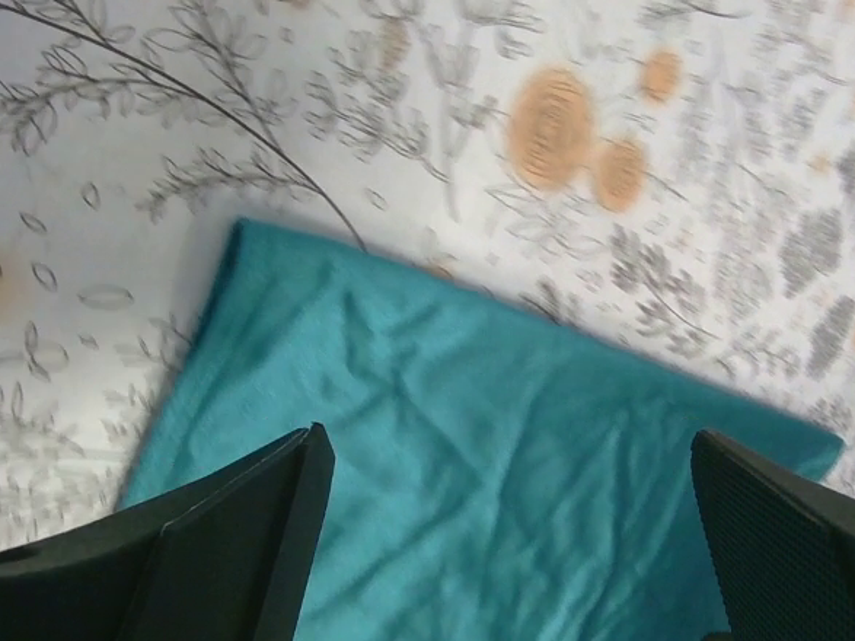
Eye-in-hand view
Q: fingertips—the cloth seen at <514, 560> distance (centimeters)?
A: 16.6 cm
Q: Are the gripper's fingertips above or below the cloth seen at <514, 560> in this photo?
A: above
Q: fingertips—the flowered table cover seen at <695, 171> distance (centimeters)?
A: 17.5 cm
